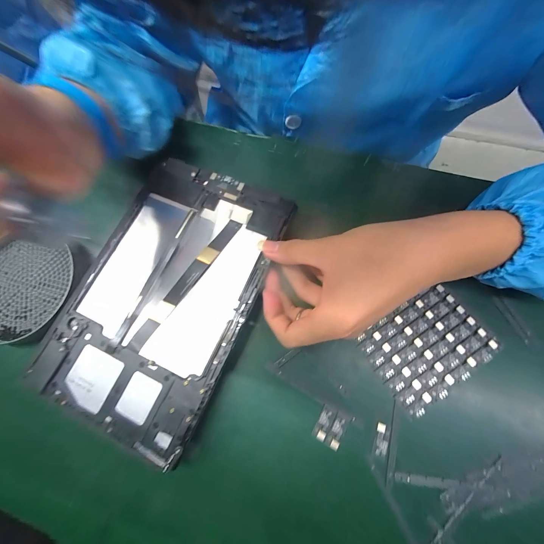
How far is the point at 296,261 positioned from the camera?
0.638ft

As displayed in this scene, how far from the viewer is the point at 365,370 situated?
0.209 metres

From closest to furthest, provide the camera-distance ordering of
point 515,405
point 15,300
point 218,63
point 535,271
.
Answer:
point 535,271 < point 515,405 < point 15,300 < point 218,63

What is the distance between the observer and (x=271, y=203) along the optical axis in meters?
0.230

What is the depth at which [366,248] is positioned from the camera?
0.169m

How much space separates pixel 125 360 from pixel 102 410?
0.133 ft

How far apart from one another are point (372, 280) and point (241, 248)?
11.9cm

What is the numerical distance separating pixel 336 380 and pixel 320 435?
46mm

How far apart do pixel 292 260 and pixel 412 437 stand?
6.90 inches

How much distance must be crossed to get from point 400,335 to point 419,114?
22.8 centimetres

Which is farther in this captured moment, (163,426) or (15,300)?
(15,300)

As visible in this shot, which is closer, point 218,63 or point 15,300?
point 15,300

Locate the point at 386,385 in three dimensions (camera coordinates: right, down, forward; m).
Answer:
(0.099, 0.098, 0.204)

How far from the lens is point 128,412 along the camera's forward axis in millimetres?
190

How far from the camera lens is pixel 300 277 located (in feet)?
0.727

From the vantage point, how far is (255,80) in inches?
10.28

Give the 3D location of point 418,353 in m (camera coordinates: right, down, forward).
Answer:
(0.129, 0.072, 0.208)

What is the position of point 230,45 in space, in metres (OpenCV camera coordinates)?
(-0.042, -0.231, 0.241)

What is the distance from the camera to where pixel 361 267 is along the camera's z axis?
0.546 ft

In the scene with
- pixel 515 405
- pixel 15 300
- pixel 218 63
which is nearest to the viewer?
pixel 515 405

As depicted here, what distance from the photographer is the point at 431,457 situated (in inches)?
7.39

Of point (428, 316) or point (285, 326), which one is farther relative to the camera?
point (428, 316)

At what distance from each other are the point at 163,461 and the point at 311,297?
0.169m
